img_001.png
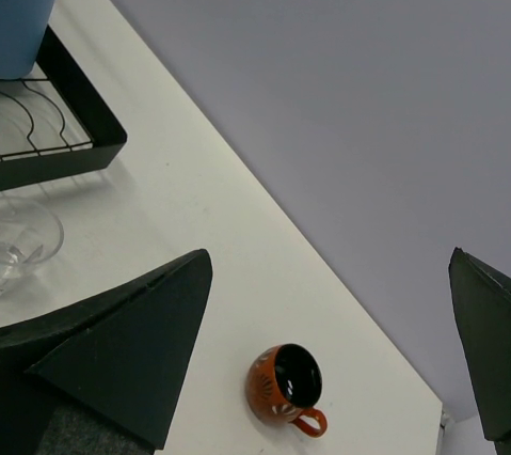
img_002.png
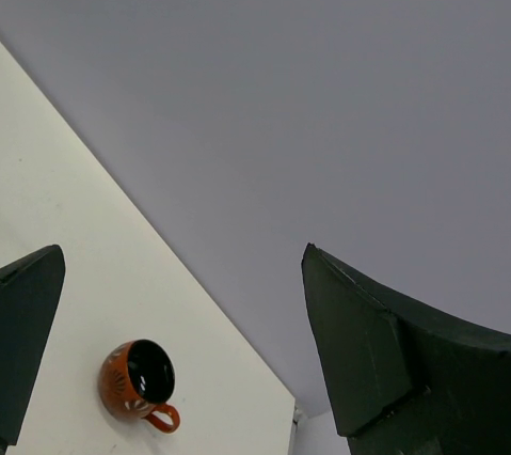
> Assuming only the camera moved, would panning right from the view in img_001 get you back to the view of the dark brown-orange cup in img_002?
yes
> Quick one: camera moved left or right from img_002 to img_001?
left
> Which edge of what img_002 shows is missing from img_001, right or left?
right
